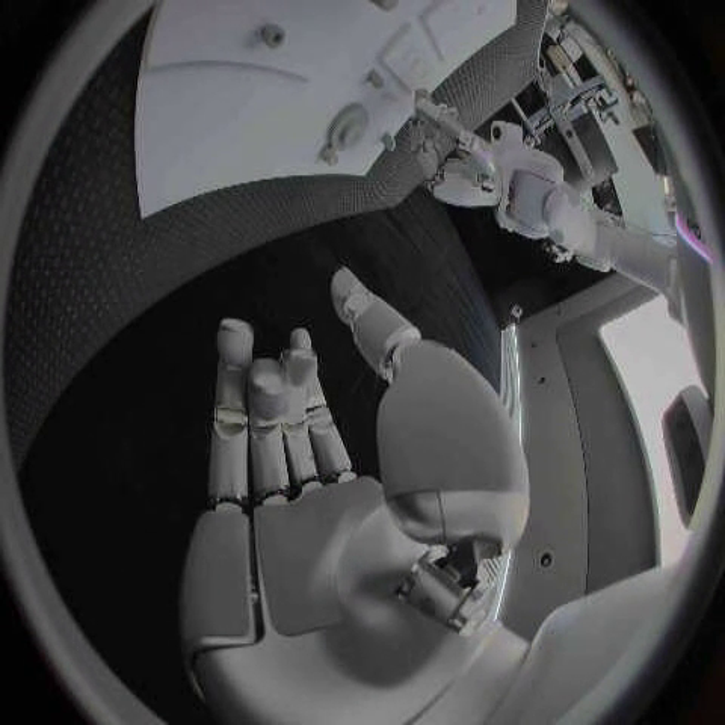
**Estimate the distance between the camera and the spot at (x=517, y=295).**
112.7 inches, roughly.

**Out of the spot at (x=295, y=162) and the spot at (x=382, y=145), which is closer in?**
The nearer one is the spot at (x=295, y=162).

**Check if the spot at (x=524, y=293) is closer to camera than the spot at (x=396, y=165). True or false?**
False.

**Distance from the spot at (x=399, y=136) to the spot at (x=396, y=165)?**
Around 4.6 inches, point to point.

